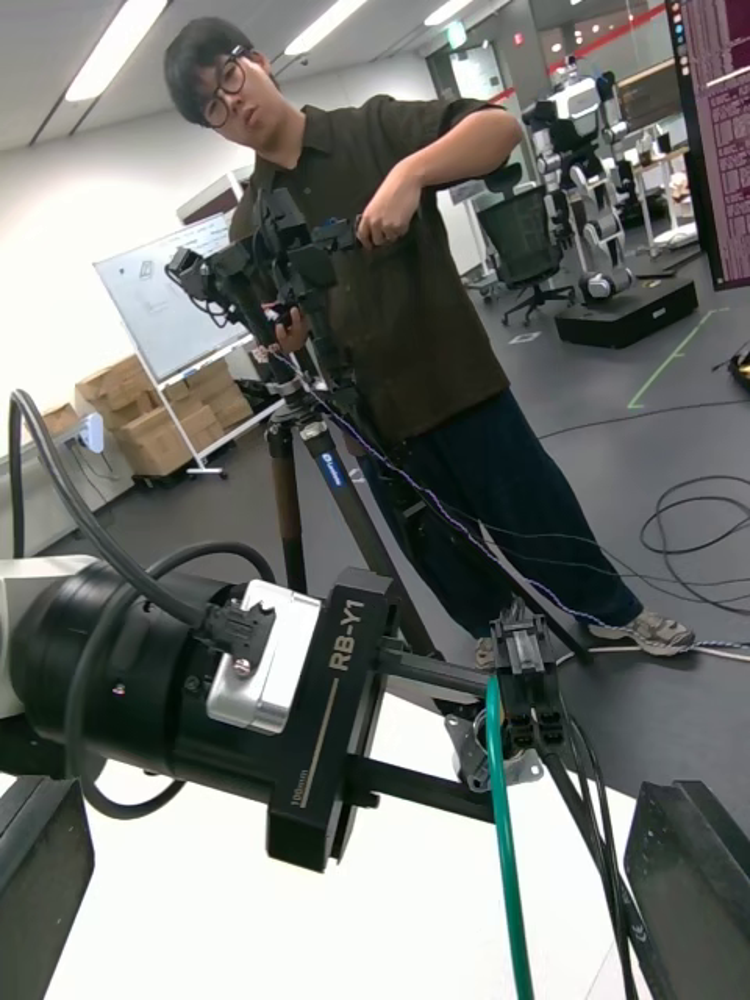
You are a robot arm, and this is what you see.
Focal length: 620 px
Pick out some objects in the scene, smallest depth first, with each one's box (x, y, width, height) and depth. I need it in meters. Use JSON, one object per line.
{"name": "black tripod", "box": [169, 192, 420, 469], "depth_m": 0.849}
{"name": "eyeglasses", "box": [203, 47, 49, 83], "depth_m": 1.018}
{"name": "sneaker", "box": [588, 609, 107, 47], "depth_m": 1.564}
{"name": "sneaker", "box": [475, 638, 19, 32], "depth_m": 1.810}
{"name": "black platform", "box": [555, 278, 143, 70], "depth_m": 3.505}
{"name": "computer monitor", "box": [617, 59, 64, 72], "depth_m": 4.244}
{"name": "black office chair", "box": [477, 164, 100, 163], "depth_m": 4.301}
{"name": "whiteboard", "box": [95, 216, 152, 167], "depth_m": 4.484}
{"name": "cardboard box", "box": [42, 403, 38, 33], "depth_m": 4.615}
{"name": "cardboard box", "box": [116, 423, 76, 54], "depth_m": 4.906}
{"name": "cardboard box", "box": [164, 381, 27, 22], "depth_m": 4.930}
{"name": "cardboard box", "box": [77, 355, 75, 54], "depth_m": 4.940}
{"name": "cardboard box", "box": [186, 359, 48, 36], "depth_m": 5.124}

